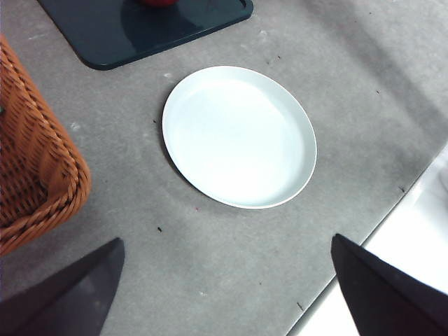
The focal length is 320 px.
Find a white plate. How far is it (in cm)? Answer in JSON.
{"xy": [239, 136], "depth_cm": 37.9}
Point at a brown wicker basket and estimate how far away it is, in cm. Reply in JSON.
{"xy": [44, 171], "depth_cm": 27.4}
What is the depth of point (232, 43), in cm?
44.5
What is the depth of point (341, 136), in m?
0.43
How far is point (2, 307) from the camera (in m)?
0.08
